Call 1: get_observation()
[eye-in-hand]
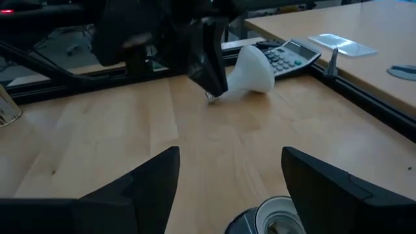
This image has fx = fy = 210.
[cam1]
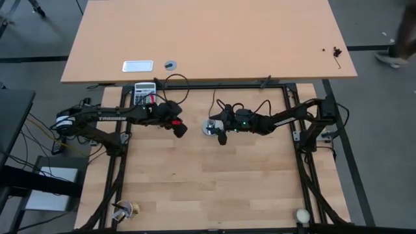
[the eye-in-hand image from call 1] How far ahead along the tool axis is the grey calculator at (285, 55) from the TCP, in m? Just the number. 0.398
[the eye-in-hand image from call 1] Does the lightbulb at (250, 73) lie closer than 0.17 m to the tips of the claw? Nope
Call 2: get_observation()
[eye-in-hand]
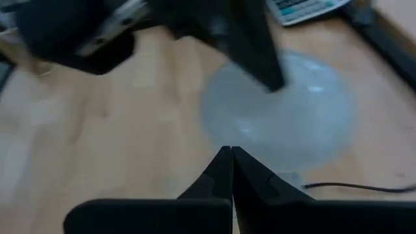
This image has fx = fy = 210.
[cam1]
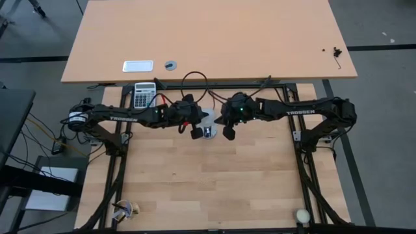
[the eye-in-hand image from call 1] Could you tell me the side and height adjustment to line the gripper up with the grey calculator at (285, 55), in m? 0.157 right and 0.020 up
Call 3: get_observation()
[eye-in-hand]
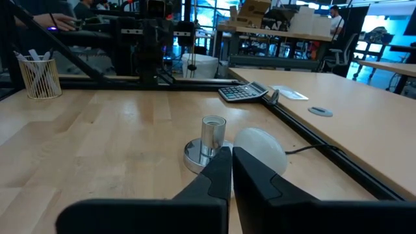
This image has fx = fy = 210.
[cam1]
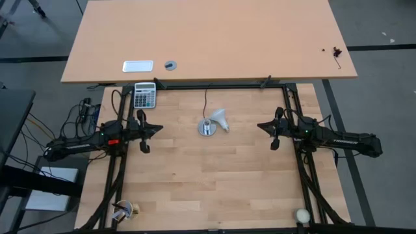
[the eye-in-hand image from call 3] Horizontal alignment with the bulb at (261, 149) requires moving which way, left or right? right
